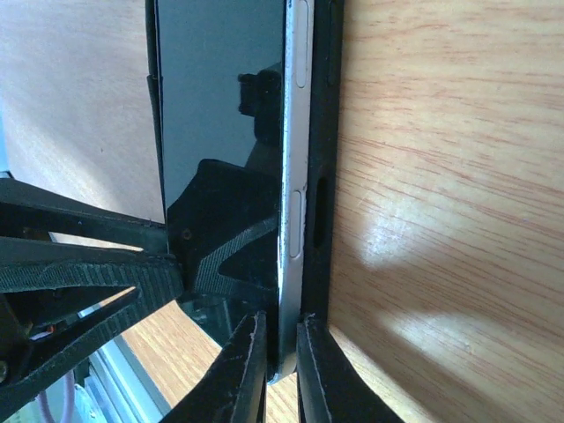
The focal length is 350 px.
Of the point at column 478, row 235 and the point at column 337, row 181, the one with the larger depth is the point at column 337, row 181.
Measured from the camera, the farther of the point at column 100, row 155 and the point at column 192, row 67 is the point at column 100, row 155.
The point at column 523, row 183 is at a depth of 6.4 cm.
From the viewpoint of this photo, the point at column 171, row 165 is 12.8 cm away.
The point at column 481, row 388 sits 7.5 cm from the camera.
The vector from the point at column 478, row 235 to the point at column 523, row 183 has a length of 1.3 cm.
